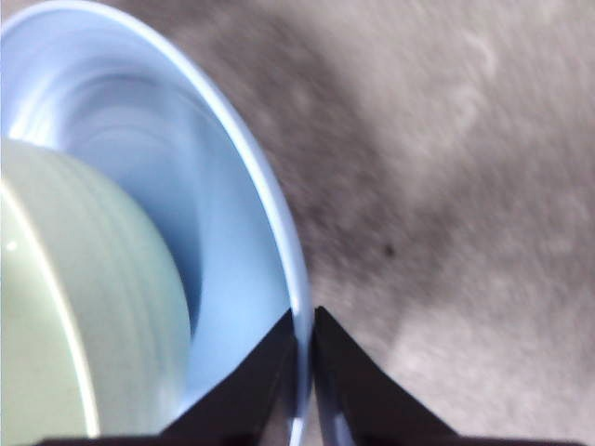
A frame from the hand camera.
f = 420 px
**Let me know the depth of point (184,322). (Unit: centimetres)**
Its depth is about 14 centimetres.

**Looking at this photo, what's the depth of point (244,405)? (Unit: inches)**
The depth is 3 inches.

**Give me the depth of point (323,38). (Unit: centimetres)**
Roughly 13 centimetres.

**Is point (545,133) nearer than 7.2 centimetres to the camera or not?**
no

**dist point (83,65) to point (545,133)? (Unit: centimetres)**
It's about 16 centimetres.

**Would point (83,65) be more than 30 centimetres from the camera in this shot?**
no

